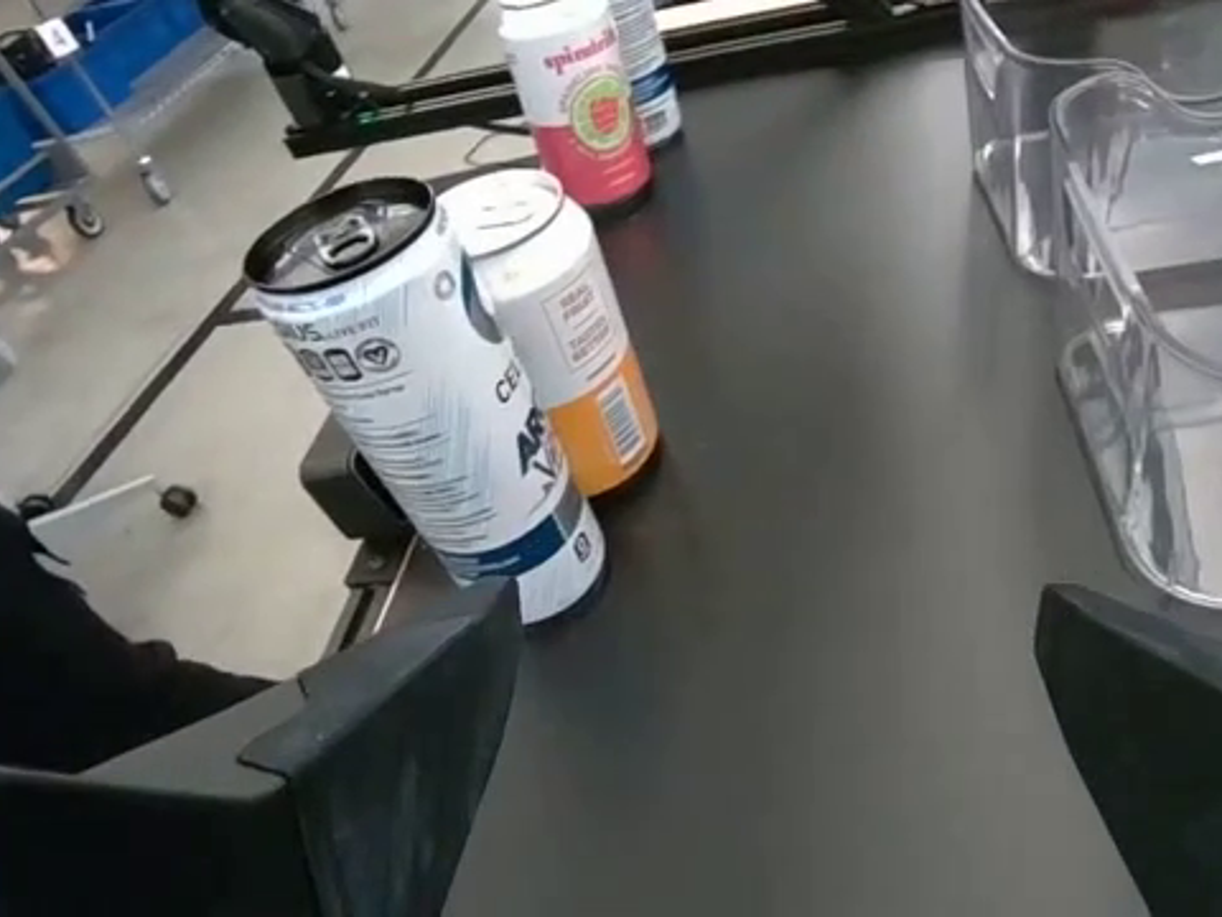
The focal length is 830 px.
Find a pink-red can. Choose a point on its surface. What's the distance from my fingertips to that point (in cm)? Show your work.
Where the fingertips would meet: pixel (783, 602), depth ~ 10.9 cm
Pink-red can: pixel (574, 85), depth ~ 47.9 cm
Ahead = object depth - fingertip depth = 47.9 - 10.9 = 37.0 cm
Right of the fingertips ~ -8.6 cm
Down from the fingertips ~ -23.8 cm
Total distance = sqrt(ahead**2 + right**2 + down**2) = sqrt(37.0**2 + (-8.6)**2 + (-23.8)**2) = 44.8 cm
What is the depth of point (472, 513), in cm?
27.2
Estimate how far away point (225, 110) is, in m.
4.104
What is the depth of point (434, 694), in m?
0.079
